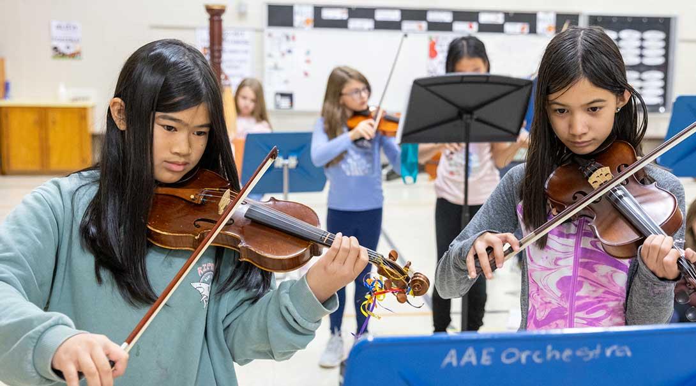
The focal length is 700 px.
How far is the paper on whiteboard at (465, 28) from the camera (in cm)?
836.7
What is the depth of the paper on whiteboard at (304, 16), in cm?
805.5
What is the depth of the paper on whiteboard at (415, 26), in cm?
831.2
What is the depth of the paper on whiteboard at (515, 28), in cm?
839.1
